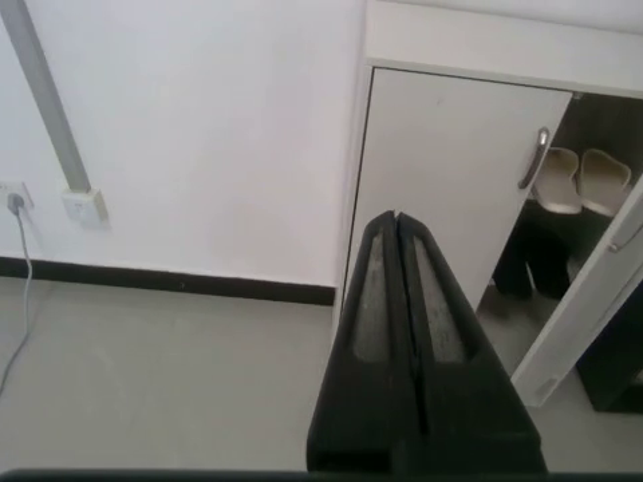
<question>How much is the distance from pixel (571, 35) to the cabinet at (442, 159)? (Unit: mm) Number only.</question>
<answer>316</answer>
